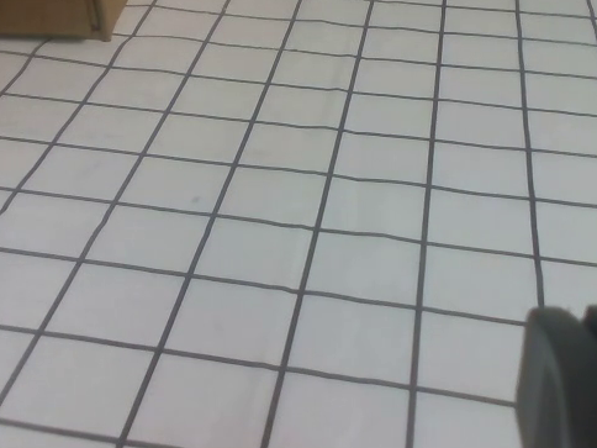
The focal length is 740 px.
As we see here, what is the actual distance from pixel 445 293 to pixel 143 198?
147mm

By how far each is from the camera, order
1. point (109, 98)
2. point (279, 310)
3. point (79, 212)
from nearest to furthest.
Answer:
point (279, 310)
point (79, 212)
point (109, 98)

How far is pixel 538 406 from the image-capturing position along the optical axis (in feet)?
0.362

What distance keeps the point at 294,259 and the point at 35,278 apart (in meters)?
0.109

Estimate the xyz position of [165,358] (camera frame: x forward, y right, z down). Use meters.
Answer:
(0.281, -0.050, 0.051)

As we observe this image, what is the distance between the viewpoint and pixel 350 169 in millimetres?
368

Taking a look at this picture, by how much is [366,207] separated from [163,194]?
97 millimetres

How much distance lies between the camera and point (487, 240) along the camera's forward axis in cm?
33.0

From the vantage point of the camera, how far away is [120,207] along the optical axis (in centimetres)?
34.7

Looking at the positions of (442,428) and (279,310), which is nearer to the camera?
(442,428)

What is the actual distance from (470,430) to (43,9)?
0.345 m

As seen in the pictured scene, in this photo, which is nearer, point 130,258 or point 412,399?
point 412,399

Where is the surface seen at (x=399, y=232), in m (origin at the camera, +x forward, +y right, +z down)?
(0.334, 0.045, 0.004)

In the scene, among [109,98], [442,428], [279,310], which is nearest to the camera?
[442,428]

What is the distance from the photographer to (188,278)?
0.312 metres

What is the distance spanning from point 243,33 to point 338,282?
22.3 centimetres

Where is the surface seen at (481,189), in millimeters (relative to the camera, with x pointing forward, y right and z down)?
(357, 87, -17)

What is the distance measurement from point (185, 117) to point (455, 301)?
0.182 metres

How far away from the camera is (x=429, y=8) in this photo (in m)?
0.500

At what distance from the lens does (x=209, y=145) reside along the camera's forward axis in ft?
1.259

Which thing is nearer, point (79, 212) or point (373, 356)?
point (373, 356)

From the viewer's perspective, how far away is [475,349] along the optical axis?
285mm

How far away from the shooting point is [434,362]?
0.280 m
